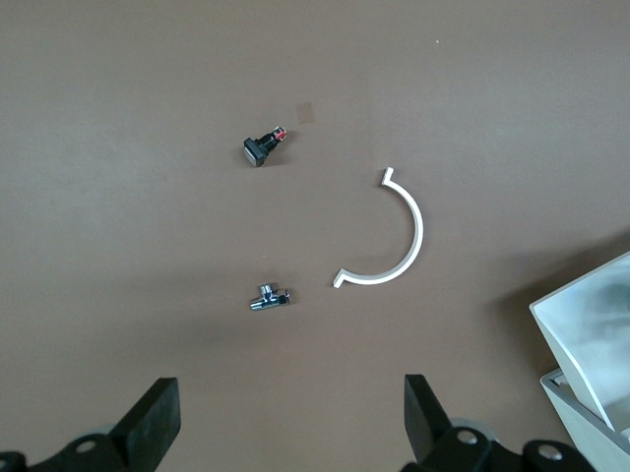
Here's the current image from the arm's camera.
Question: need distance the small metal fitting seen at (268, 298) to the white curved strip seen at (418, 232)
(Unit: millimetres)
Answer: Somewhere around 246 mm.

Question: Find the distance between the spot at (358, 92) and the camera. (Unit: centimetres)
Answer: It's 55.5 cm away.

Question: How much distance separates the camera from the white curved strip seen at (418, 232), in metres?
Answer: Depth: 0.564 m.

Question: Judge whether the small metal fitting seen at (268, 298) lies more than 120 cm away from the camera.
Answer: nope

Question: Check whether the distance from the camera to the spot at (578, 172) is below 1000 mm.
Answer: yep

